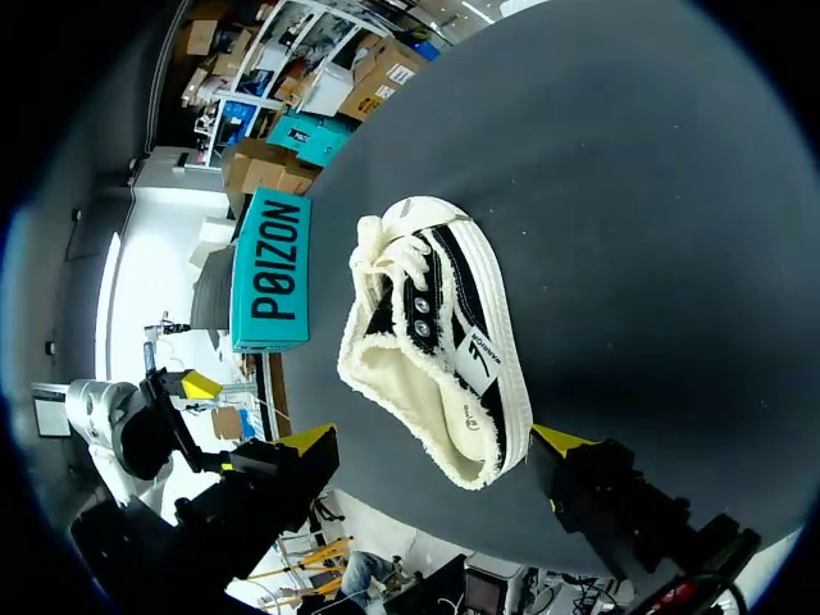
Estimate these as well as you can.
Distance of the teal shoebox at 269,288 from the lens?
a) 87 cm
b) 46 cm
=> b) 46 cm
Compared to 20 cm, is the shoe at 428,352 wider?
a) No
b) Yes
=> a) No
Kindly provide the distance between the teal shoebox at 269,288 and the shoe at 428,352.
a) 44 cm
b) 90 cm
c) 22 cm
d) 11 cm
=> a) 44 cm
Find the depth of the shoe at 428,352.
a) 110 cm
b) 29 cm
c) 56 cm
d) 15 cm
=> d) 15 cm
